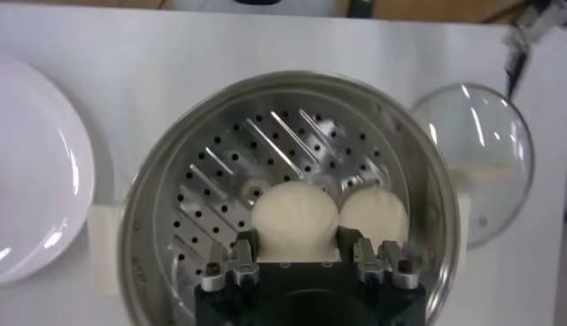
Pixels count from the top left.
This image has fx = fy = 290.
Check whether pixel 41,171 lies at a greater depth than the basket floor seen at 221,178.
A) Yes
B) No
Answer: A) Yes
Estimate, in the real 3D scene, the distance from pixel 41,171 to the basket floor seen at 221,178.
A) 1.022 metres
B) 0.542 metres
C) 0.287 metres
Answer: C) 0.287 metres
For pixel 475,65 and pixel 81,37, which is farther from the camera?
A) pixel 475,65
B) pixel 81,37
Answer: A) pixel 475,65
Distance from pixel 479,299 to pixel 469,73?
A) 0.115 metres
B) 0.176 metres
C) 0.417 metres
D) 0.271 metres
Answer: C) 0.417 metres
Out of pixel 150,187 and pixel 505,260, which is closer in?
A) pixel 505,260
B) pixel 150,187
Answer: B) pixel 150,187
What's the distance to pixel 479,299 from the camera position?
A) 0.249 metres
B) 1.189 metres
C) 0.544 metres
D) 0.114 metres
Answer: C) 0.544 metres
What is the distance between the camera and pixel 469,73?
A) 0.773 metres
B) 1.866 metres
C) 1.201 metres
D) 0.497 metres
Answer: D) 0.497 metres
